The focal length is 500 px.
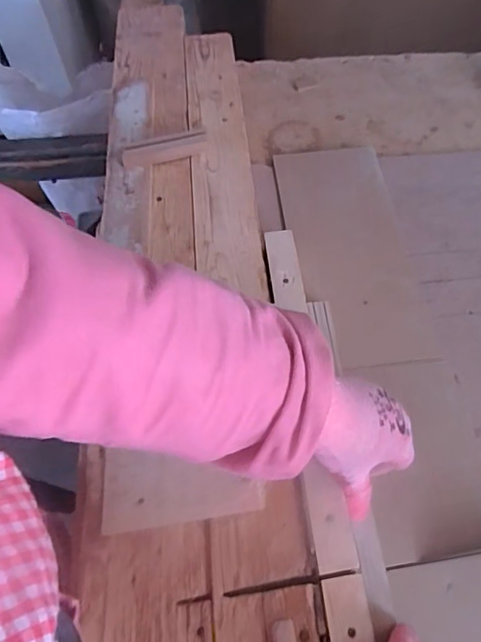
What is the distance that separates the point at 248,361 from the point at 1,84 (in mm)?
889

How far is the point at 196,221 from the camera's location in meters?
0.583

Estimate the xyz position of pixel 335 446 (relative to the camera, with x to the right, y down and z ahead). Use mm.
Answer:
(69, 88, 356)

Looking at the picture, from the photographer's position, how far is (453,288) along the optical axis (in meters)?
0.557

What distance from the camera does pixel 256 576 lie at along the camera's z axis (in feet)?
1.293

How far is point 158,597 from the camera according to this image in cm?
39.9

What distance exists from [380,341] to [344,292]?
6.8 centimetres

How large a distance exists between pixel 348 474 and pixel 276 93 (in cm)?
59.0

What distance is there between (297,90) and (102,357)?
0.646m

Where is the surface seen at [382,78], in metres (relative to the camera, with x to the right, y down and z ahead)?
(0.229, -0.386, 0.759)

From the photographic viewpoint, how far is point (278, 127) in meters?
0.710

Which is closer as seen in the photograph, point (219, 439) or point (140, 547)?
point (219, 439)

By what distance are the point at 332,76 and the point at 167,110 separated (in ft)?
0.936

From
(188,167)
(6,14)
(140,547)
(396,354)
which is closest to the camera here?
(140,547)

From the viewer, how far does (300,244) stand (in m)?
0.568

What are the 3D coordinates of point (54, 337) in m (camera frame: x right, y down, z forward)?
(-0.080, 0.006, 0.236)

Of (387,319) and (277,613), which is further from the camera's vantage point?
(387,319)

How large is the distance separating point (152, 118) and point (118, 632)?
568 mm

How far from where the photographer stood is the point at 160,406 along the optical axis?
28.2 centimetres

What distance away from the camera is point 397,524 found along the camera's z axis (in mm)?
434

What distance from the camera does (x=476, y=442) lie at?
0.466 m

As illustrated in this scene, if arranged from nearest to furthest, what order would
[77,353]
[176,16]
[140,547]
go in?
1. [77,353]
2. [140,547]
3. [176,16]

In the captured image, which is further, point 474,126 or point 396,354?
point 474,126
